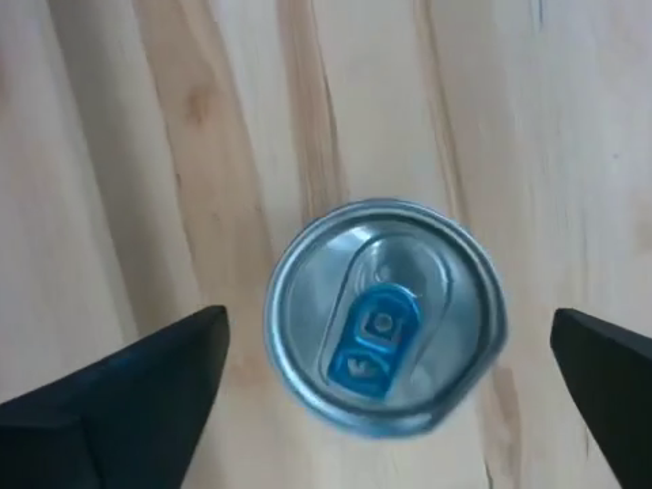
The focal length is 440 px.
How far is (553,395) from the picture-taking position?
229mm

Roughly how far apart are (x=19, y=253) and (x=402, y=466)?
21.4cm

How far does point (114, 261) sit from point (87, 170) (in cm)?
4.0

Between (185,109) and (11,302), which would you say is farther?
(185,109)

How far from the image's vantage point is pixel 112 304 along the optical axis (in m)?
0.191

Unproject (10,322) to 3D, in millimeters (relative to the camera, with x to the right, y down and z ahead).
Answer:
(-134, 33, 194)

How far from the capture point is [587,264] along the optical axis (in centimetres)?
22.0

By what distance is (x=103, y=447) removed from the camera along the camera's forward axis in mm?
63

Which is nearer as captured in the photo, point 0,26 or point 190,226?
point 0,26

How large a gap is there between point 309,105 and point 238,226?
0.071 m

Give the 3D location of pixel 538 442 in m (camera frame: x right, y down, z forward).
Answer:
(0.117, 0.109, 0.233)

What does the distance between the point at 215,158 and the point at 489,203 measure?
0.464 ft

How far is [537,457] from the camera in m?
0.234

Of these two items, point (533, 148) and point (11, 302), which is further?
point (533, 148)

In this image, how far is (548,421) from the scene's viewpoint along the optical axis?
0.758 feet

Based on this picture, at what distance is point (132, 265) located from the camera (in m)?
0.234

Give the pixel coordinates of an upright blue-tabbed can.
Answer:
(386, 315)

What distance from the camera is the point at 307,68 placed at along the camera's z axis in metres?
0.219
